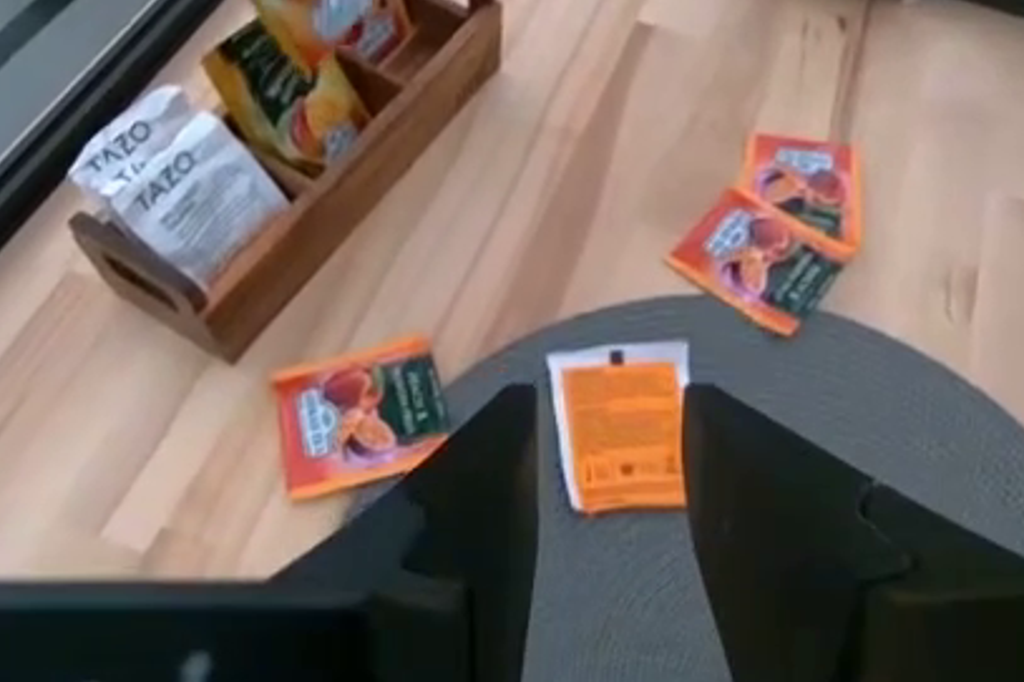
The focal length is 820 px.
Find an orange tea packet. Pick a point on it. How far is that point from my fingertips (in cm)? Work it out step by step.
Where the fingertips would meet: at (615, 426), depth ≈ 11.0 cm
Orange tea packet: at (798, 174), depth ≈ 46.5 cm
Ahead = object depth − fingertip depth = 46.5 − 11.0 = 35.5 cm
Right of the fingertips ≈ 13.8 cm
Down from the fingertips ≈ -8.1 cm
Distance = √(ahead² + right² + down²) = √(35.5² + 13.8² + (-8.1)²) = 38.9 cm
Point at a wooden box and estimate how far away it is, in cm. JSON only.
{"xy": [418, 89], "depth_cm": 42.5}
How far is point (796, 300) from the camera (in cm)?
42.0
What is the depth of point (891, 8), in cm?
55.1
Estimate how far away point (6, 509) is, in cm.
34.9
